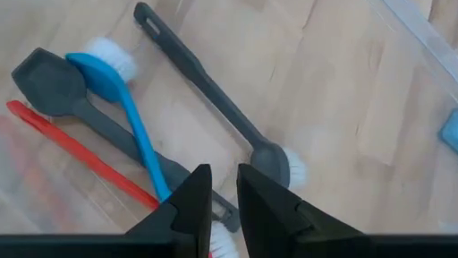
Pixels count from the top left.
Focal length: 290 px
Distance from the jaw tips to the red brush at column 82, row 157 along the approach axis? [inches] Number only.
3.6

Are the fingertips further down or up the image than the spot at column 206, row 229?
up

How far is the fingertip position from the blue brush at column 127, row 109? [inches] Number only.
4.7

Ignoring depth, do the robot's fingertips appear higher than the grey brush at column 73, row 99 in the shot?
no

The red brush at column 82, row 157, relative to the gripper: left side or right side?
left

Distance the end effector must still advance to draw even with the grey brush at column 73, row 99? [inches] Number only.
4.2

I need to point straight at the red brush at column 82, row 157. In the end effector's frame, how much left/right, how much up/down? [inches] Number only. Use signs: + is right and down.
(-3.7, 1.4)

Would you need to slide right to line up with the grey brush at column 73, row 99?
no

